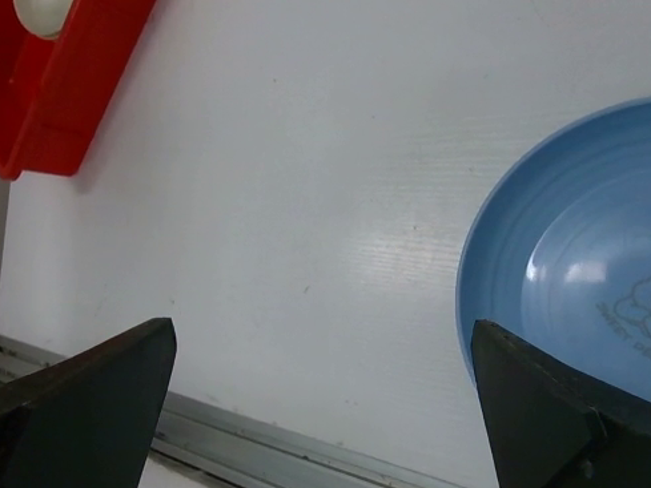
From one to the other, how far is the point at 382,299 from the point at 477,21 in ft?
0.621

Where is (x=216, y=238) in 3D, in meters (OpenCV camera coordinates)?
(-0.096, -0.004, 0.463)

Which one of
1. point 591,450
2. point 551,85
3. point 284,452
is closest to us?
point 591,450

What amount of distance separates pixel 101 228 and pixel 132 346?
1.657 feet

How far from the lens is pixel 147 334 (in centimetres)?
13.0

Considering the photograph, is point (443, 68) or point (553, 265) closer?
point (553, 265)

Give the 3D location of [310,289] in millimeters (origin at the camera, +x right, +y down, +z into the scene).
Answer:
(-11, 34, 392)

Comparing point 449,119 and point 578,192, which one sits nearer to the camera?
point 578,192

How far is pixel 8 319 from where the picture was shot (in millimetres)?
711

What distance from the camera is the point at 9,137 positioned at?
2.083 ft

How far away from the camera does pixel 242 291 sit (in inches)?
17.18

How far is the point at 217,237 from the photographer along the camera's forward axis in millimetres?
462

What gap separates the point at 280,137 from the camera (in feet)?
1.405

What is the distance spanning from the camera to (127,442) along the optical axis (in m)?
0.117

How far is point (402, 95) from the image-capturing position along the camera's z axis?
361 mm

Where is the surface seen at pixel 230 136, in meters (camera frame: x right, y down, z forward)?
(-0.083, -0.094, 0.465)

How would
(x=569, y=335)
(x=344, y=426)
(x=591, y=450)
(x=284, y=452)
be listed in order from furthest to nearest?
(x=284, y=452) → (x=344, y=426) → (x=569, y=335) → (x=591, y=450)

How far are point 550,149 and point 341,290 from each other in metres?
0.167

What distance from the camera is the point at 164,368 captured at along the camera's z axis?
0.466 ft

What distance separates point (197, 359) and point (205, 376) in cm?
1.8

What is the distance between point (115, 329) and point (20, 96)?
15.75 inches

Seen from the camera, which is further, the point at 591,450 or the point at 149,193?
the point at 149,193
